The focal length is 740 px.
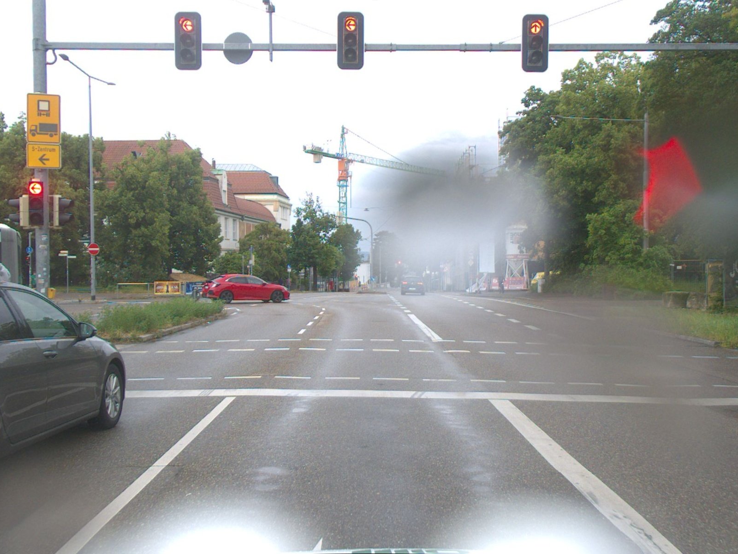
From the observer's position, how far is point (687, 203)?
75.8 ft

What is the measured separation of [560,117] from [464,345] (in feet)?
123

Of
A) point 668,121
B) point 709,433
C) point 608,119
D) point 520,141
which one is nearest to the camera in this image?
point 709,433

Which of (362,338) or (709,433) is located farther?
(362,338)

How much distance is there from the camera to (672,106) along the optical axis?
26.1 meters

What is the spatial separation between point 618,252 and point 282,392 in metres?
35.7

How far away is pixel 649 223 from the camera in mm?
41522

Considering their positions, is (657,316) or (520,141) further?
(520,141)

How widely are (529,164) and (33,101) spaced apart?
43635mm

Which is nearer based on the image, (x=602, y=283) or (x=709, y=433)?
(x=709, y=433)

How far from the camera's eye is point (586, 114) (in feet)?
155

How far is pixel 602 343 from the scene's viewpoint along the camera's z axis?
1677 centimetres

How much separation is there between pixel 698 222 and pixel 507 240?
51729mm

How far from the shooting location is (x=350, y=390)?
9438mm

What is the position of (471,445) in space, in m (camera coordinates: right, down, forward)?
(0.90, 1.42, 6.58)

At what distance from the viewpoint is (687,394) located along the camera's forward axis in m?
9.84

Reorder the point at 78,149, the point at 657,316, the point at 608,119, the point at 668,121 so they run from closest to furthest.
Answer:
the point at 657,316, the point at 668,121, the point at 608,119, the point at 78,149

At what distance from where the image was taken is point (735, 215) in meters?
24.2

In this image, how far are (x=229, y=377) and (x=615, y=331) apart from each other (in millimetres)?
13146

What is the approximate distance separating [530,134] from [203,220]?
3048 cm

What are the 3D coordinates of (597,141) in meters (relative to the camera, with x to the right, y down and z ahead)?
(13.52, -7.67, 44.07)

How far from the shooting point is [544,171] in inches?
1909

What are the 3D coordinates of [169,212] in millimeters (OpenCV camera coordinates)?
(-18008, -5570, 67308)
